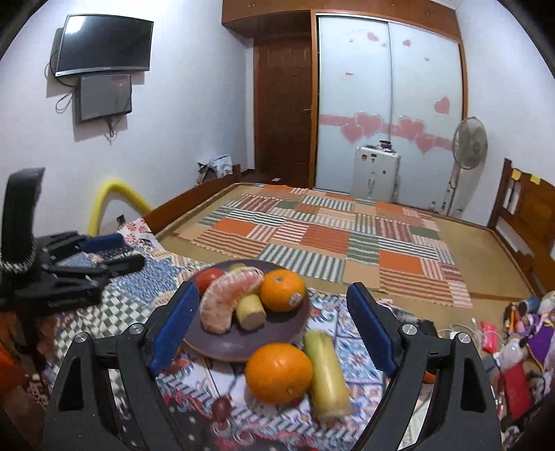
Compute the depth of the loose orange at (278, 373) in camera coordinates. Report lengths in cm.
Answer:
15.8 cm.
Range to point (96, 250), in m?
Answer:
0.178 m.
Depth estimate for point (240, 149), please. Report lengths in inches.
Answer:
104.2 in.
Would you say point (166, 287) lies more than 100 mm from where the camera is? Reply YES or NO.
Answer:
YES.
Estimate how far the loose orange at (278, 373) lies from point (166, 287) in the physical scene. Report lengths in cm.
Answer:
26.0 cm.
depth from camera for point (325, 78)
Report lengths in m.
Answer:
1.598 m.
